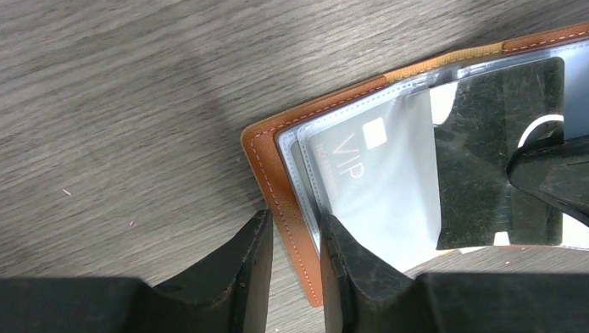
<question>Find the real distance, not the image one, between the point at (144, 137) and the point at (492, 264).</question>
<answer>roughly 19.5 centimetres</answer>
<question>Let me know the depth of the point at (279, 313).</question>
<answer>The camera is 18.5 centimetres from the point at (279, 313).</answer>
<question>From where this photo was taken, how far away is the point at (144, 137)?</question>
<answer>The point at (144, 137) sits about 12.7 centimetres away.</answer>
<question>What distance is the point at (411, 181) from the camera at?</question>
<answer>That's 15.4 centimetres.</answer>
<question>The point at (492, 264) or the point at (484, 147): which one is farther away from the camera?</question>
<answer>the point at (492, 264)</answer>
